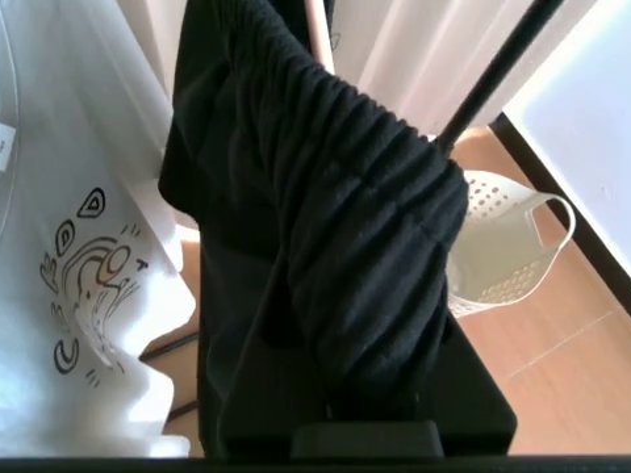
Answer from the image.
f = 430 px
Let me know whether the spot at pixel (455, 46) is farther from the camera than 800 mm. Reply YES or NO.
YES
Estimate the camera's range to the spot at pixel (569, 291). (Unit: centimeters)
142.7 cm
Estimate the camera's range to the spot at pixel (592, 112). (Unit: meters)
1.233 m
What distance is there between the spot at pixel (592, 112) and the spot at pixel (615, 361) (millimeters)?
777 mm
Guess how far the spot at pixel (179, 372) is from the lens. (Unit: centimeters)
109.3 cm
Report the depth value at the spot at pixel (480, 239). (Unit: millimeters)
1277 mm
